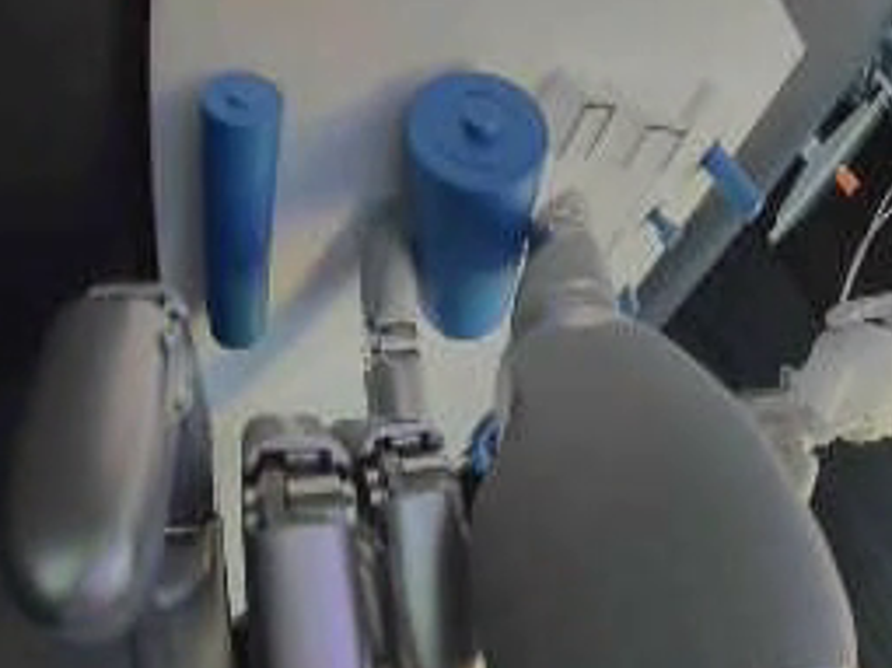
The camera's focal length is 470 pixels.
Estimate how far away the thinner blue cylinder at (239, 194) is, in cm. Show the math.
Real size ≈ 4.6 cm
Edge pixels: (239, 75), (239, 347)
Size in pixels = 347 − 75 = 272 px
Distance from the camera = focal length × real size ÷ size in pixels = 470 × 4.6 ÷ 272 = 7.9 cm
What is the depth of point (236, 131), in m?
0.07
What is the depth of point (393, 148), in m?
0.11
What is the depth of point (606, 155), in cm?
15.8
